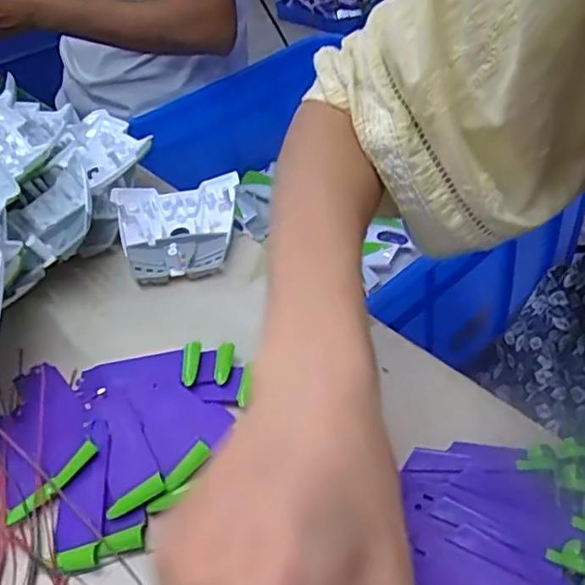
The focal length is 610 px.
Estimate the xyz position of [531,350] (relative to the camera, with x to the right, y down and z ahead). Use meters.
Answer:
(0.178, 0.043, 0.452)

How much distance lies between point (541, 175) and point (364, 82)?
10.7 cm

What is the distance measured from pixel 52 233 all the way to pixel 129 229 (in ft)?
0.198

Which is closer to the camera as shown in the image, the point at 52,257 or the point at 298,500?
the point at 298,500

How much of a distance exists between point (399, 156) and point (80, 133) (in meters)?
0.336

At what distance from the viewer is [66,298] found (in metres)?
0.441

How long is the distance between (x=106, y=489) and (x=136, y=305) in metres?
0.155

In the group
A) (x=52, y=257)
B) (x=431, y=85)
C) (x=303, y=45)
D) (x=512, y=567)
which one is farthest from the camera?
(x=303, y=45)

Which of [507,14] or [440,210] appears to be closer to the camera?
[507,14]

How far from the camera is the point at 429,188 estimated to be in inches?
12.91

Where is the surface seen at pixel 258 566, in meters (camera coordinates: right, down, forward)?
(-0.009, 0.075, 0.166)

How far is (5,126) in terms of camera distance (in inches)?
18.72

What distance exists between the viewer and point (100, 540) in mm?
295

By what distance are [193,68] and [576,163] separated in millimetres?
664

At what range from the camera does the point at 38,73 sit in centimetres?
96.0

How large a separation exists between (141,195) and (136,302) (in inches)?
4.42

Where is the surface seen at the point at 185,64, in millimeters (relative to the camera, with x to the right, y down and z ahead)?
(-150, -319, 844)

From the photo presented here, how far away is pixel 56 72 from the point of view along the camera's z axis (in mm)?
986

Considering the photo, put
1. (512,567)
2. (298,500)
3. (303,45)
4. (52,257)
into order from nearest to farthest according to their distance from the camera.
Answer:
1. (298,500)
2. (512,567)
3. (52,257)
4. (303,45)

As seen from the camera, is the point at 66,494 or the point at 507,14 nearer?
the point at 507,14

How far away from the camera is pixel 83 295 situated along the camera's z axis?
17.41 inches

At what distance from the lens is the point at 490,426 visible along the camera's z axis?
0.334 meters

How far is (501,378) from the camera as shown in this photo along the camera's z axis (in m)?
0.488
